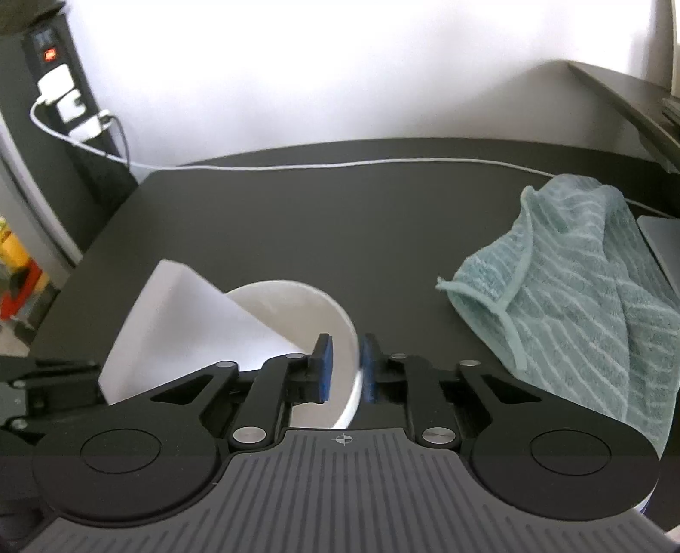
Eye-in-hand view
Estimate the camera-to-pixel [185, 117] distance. 433 millimetres
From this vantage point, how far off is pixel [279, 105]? 402 millimetres
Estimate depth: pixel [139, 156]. 504 millimetres
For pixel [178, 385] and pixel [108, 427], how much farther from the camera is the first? 26 millimetres
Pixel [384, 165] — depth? 370 millimetres
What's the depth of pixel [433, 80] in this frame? 334 millimetres
